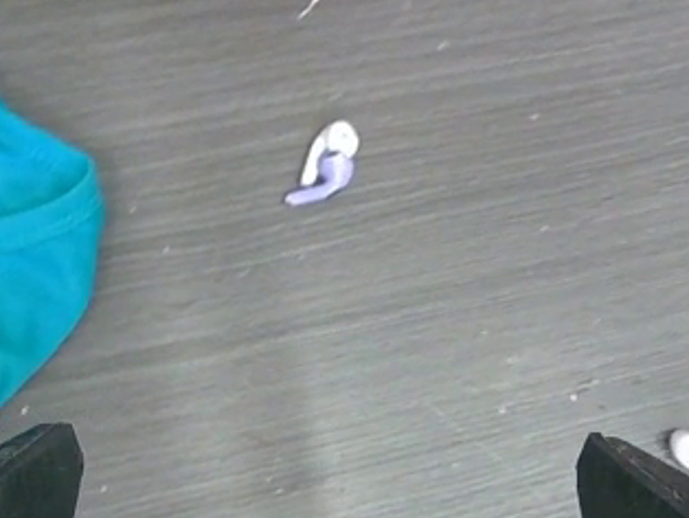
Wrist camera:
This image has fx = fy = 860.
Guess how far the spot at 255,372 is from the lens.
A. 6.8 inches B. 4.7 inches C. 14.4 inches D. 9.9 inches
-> C
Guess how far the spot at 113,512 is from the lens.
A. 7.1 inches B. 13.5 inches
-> B
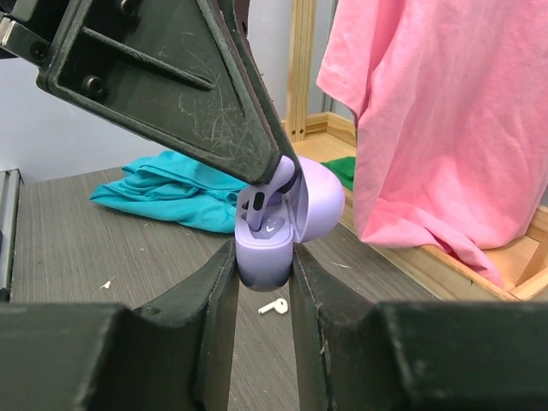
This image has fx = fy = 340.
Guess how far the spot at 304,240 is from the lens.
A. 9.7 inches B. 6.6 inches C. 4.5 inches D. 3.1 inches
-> C
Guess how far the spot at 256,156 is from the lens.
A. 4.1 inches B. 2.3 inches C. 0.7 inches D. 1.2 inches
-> A
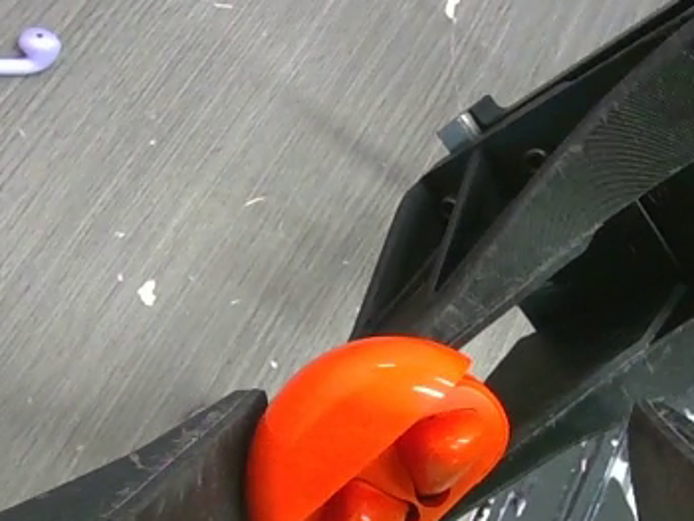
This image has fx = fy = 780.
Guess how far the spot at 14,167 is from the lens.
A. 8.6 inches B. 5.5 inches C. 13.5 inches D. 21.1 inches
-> C
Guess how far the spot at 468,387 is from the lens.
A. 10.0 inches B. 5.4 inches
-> B
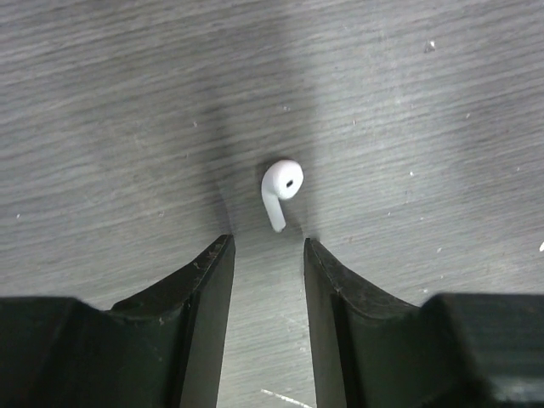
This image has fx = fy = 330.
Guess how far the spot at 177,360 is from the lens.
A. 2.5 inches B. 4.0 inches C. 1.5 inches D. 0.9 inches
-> A
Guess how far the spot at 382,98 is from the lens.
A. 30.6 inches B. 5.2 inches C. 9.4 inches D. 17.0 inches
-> B
